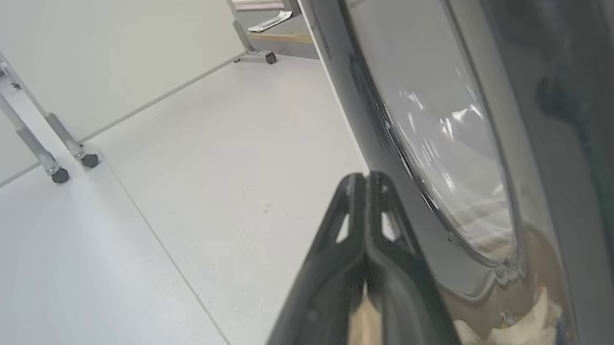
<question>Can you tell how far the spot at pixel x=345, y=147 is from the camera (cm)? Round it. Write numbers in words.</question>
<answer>one hundred twenty-five centimetres</answer>
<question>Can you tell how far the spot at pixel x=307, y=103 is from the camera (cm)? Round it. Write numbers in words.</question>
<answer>one hundred sixty-one centimetres</answer>
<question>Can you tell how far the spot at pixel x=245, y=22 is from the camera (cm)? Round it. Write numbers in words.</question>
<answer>two hundred twenty-eight centimetres</answer>
